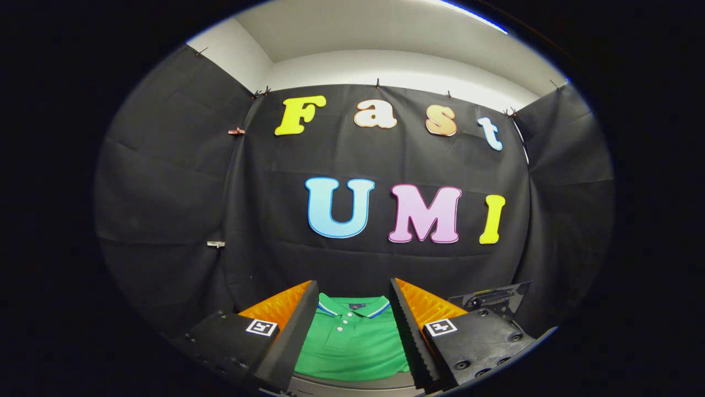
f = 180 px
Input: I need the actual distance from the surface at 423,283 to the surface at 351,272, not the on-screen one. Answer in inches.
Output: 14.4 inches
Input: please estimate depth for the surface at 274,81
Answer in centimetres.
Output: 88.6 centimetres
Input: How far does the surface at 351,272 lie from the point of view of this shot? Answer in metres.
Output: 0.787 metres
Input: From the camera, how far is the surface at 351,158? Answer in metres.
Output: 0.827 metres
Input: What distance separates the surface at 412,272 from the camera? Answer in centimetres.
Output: 78.4 centimetres
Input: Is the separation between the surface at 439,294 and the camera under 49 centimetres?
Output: no
